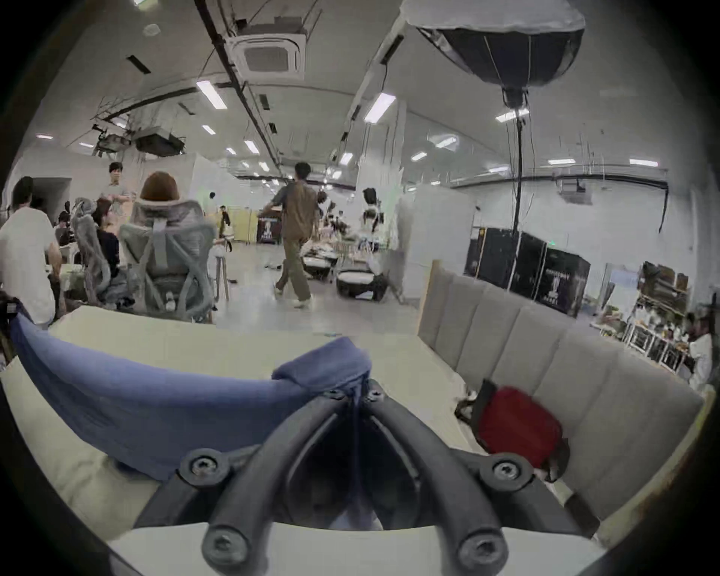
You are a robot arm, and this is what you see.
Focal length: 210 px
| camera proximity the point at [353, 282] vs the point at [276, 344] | The point at [276, 344] |
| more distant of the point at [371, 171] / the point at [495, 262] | The point at [371, 171] |
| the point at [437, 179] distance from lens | 6.60 m |
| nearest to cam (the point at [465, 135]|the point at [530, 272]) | The point at [530, 272] |
